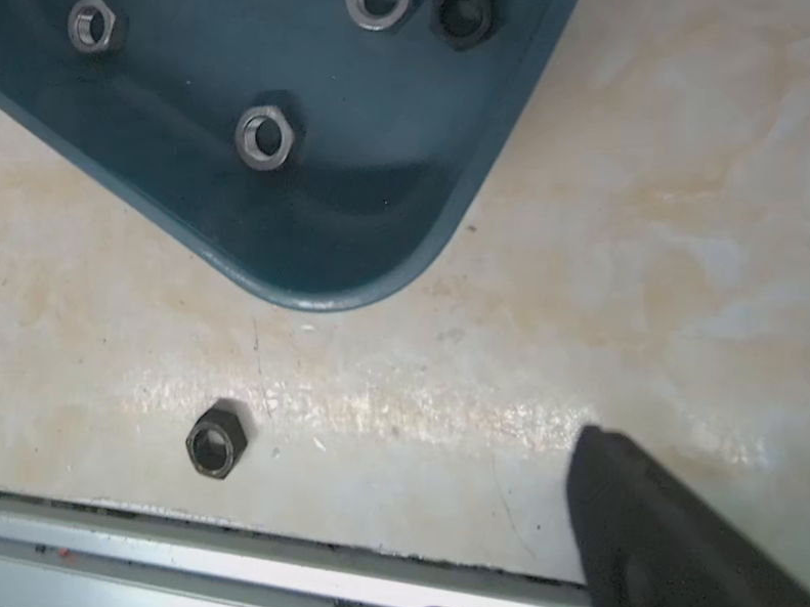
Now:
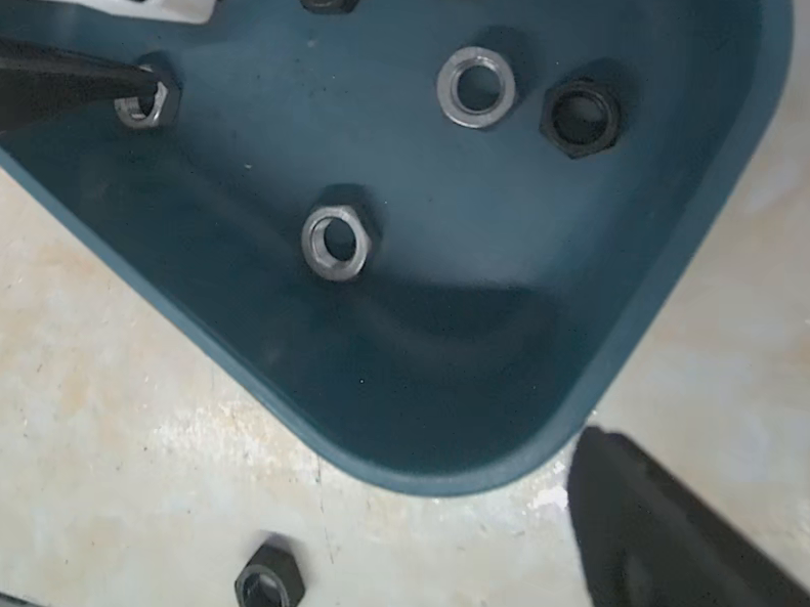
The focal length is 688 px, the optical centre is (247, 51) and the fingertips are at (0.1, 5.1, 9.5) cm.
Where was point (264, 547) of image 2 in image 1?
[211, 409]
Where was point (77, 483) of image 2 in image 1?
[43, 379]
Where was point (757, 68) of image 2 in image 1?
out of view
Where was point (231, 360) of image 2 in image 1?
[177, 226]
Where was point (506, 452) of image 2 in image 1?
[394, 267]
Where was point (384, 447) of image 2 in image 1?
[302, 279]
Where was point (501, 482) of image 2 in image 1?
[389, 287]
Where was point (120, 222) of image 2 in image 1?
[78, 127]
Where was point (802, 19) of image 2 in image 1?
out of view
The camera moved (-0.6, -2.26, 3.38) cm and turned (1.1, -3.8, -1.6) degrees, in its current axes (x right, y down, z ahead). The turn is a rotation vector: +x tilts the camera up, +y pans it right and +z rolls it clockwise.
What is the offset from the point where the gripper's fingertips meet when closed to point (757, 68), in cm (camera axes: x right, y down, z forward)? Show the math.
In image 1: out of view, so can't triangulate
Depth by eye: about 13.8 cm
Right of the camera = (x - centre x) * depth / focal length = (757 - 247) * 13.8 / 688 = 10.2 cm
Down from the camera = (y - centre y) * depth / focal length = (68 - 51) * 13.8 / 688 = 0.3 cm
From the fingertips = (right, down, depth) - fingertips = (10.2, 0.3, 13.8) - (0.1, 5.1, 9.5) = (10.1, -4.8, 4.3) cm
Between the fingers? no
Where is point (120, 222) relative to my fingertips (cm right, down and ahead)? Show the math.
In image 1: (78, 127)
Lens distortion: small
Corrected for the turn = (78, 127) rotated by (-1.1, 3.8, 1.6) degrees = (123, 135)
Disparity in y = 135 - 222 = -87 px
Pixels from centre = 135 - 51 = 84 px
Depth = (focal length * move down - pixels from centre * move ahead) / disparity = (688 * (-2.26) - 84 * 3.38) / (-87) = (-1554.88 - 283.92) / (-87) = -1838.8 / (-87) = 21.1 cm
Right of the camera: about -3.9 cm
Down from the camera: about 4.9 cm
From the fingertips = (right, down, depth) - fingertips = (-3.9, 4.9, 21.1) - (0.1, 5.1, 9.5) = (-4.0, -0.2, 11.6) cm
Between the fingers? no
